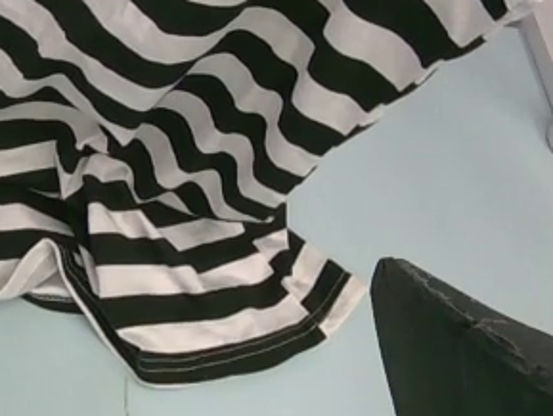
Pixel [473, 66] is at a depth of 0.702 metres.
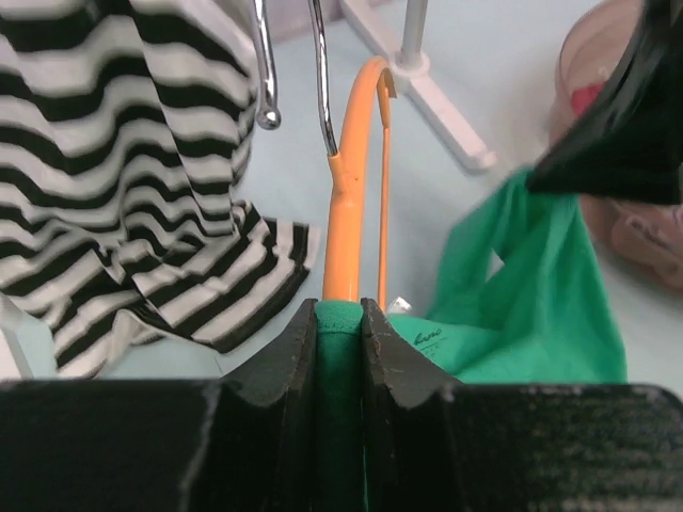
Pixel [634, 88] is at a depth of 0.186 metres.
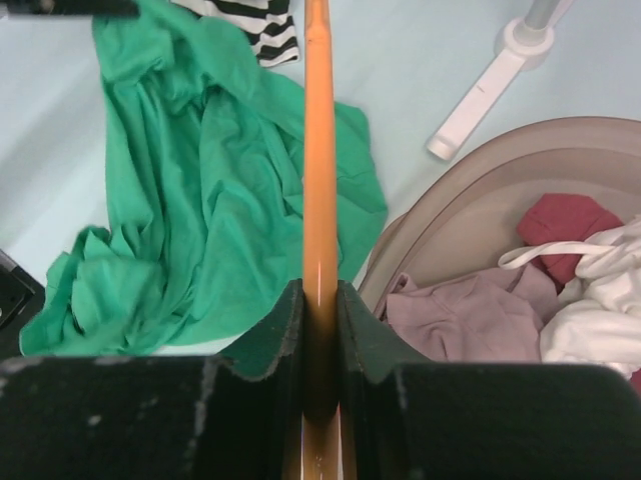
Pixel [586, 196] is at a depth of 0.366 metres.
